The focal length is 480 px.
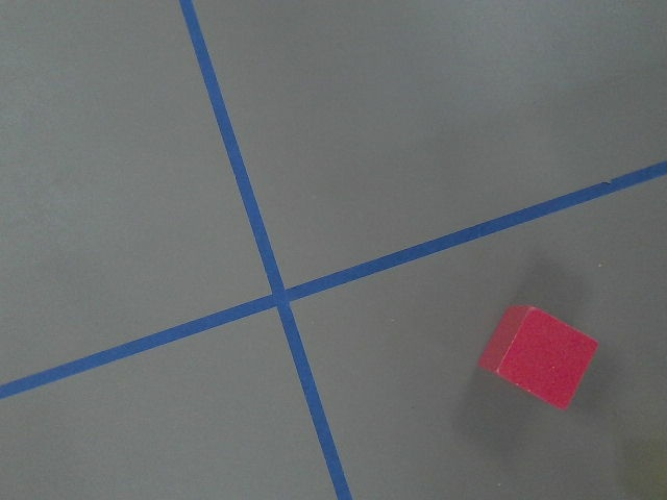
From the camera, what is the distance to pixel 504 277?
370 mm

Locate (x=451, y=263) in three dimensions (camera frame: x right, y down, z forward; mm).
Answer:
(91, 8, 372)

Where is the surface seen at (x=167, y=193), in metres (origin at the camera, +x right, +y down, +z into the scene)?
(-0.132, -0.047, 0.384)

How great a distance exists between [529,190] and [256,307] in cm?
23.1

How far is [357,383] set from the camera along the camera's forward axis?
365mm

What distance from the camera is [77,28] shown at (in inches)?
15.77

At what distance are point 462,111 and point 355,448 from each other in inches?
10.73

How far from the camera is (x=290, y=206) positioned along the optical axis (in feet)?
1.248

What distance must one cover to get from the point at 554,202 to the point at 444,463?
21.5 cm

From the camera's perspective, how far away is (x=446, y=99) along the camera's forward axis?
1.263 feet

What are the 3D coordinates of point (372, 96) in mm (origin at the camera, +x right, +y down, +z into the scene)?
(31, -125, 387)

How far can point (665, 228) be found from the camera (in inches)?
14.57

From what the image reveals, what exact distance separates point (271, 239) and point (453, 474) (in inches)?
8.78

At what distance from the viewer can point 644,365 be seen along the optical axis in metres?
0.361

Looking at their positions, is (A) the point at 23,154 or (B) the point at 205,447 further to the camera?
(A) the point at 23,154

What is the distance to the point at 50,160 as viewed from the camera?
1.279 ft

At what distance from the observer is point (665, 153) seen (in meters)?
0.376

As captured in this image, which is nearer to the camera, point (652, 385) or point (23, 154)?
point (652, 385)

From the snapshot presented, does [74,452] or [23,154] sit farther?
[23,154]

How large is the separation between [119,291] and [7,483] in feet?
0.550

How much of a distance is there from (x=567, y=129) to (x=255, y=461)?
0.351 m
